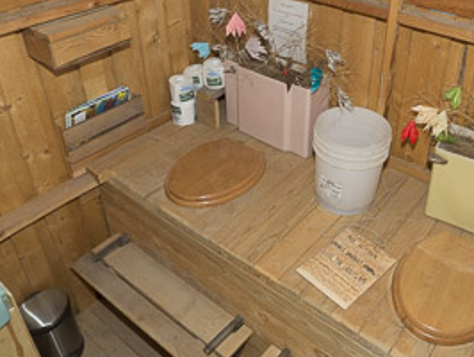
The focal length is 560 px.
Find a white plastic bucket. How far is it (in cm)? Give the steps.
Location: (350, 157)
Edge pixels: (343, 215), (357, 107)
Size in the image = sqrt((357 - 343)^2 + (215 - 107)^2) = 109 px
True size ≈ 37.6 cm
Depth = focal length * true size / size in the image = 560 * 37.6 / 109 = 193.2 cm
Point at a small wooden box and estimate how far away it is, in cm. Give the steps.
Location: (77, 36)
Edge pixels: (29, 50), (129, 24)
Size in the image = sqrt((129 - 29)^2 + (50 - 24)^2) = 103 px
True size ≈ 34.6 cm
Depth = focal length * true size / size in the image = 560 * 34.6 / 103 = 188.1 cm
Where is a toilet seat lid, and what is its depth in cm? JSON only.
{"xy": [449, 290], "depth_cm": 169.0}
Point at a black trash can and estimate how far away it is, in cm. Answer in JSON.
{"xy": [54, 329], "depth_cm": 210.9}
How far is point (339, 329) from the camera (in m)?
1.65
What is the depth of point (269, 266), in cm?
178.5
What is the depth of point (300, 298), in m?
1.71
